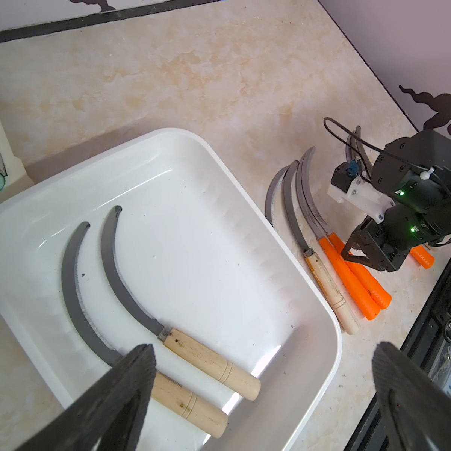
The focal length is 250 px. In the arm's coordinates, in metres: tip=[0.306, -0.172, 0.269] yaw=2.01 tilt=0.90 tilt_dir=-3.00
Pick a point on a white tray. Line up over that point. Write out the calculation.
White tray: at (209, 268)
Going straight down, the gripper lands at: (193, 333)
Gap right in the picture ≈ 0.015 m
Gap up in the picture ≈ 0.077 m
Picture right, in the arm's axes = (cos(yaw), sin(yaw)) = (cos(2.01), sin(2.01)) = (-0.425, 0.905)
Picture up, in the arm's axes = (-sin(yaw), cos(yaw)) = (-0.905, -0.425)
Move = gap right × picture right + gap up × picture up = 0.015 × (-0.425, 0.905) + 0.077 × (-0.905, -0.425) = (-0.076, -0.019) m
Target = tip + move = (0.306, -0.172) + (-0.076, -0.019) = (0.230, -0.191) m
Length of the move = √((-0.076)² + (-0.019)²) = 0.078 m
Lined up to begin with (within 0.02 m)? 0.078 ≥ 0.02, so no
